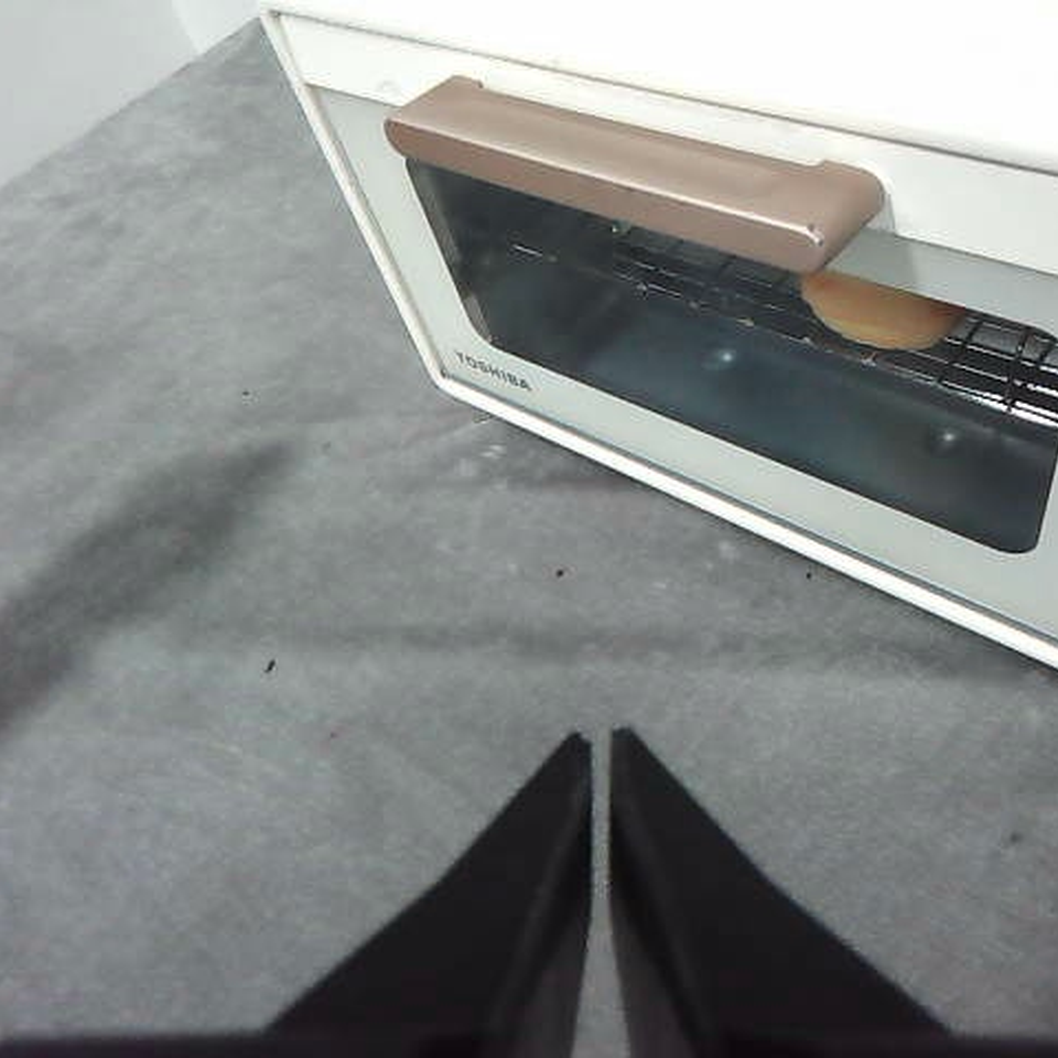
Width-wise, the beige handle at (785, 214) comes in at 1 inch.
